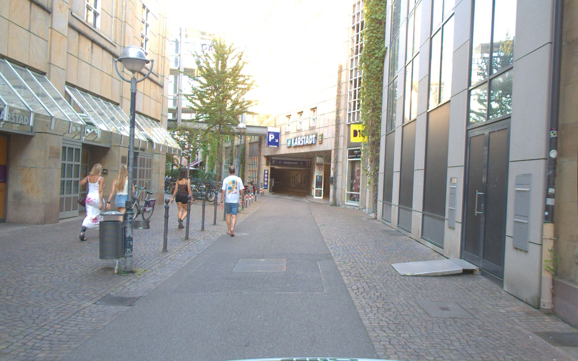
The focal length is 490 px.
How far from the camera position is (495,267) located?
754 cm

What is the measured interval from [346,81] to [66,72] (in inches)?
695

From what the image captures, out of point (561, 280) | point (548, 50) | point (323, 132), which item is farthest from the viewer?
point (323, 132)

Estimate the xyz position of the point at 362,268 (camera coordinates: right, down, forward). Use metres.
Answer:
(1.19, 1.50, 8.45)

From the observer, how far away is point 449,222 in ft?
32.1

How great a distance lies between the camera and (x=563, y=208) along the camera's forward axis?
19.1ft

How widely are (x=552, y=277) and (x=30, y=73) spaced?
12.0m

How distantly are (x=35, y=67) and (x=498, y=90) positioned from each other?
10980 mm

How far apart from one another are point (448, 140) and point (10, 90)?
1024cm

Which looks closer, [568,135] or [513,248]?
[568,135]

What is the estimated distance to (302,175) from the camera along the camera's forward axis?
1872 inches

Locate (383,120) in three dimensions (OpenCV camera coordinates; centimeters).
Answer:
(345, -208, 1857)

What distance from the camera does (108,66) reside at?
16.9 meters

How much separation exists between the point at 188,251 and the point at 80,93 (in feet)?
24.1

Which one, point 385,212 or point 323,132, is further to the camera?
point 323,132

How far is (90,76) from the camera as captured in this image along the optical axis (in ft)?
51.0

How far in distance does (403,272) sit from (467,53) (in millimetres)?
4134

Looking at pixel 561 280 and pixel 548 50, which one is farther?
pixel 548 50

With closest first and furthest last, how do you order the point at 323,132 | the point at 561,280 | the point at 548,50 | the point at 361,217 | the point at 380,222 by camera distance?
the point at 561,280 < the point at 548,50 < the point at 380,222 < the point at 361,217 < the point at 323,132

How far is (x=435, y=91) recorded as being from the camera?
1132 cm

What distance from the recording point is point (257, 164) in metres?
45.4

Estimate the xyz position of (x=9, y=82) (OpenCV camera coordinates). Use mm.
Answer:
(-6031, -1920, 10323)

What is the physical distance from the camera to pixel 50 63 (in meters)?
13.0
